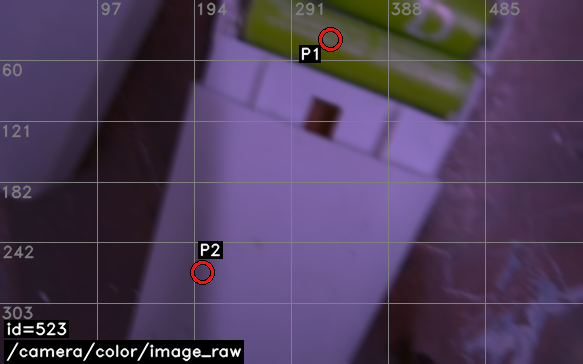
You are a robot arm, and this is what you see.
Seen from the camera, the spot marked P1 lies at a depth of 7 cm.
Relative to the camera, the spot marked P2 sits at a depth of 8 cm.
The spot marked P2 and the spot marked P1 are 5 cm apart.
